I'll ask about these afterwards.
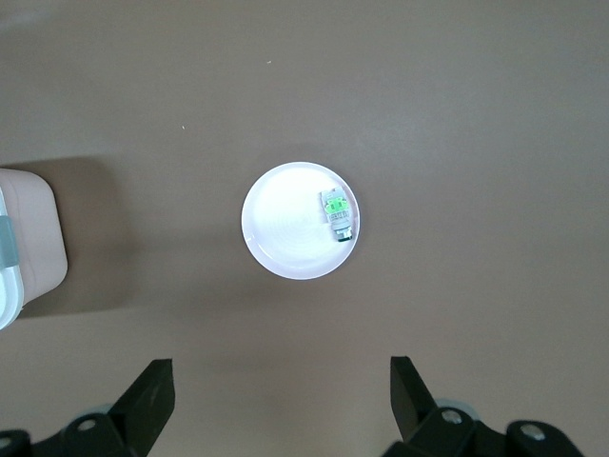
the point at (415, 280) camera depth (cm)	60
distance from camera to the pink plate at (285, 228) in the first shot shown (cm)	59
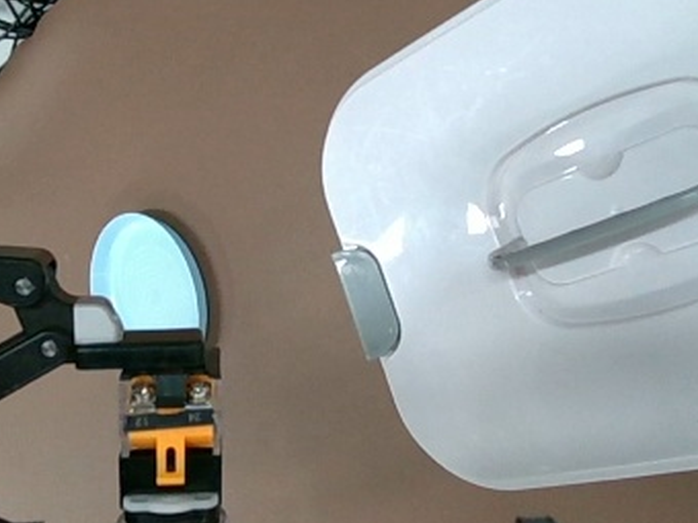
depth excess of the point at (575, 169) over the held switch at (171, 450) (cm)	12
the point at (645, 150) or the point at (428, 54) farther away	point at (428, 54)
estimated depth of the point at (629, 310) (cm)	36
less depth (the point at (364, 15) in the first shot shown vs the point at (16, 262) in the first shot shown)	point at (16, 262) in the first shot shown
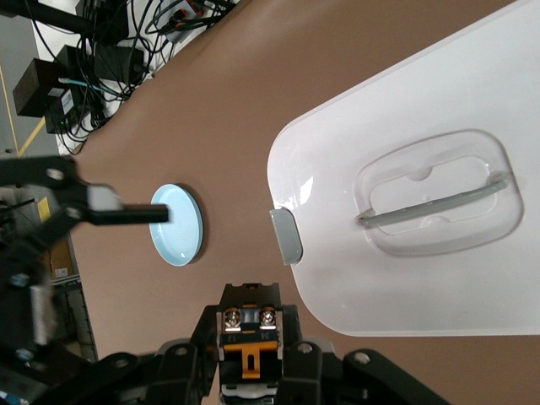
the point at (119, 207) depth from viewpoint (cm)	23
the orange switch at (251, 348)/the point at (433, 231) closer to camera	orange switch at (251, 348)
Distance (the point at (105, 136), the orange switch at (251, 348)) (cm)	93
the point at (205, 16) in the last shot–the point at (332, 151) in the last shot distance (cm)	46
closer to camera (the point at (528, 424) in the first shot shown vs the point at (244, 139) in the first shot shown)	point at (528, 424) in the first shot shown
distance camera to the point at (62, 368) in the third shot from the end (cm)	64
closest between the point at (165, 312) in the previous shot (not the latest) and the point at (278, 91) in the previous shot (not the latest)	point at (278, 91) in the previous shot (not the latest)
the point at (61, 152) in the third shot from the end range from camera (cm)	59
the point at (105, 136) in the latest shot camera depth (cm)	91
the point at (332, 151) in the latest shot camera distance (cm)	33
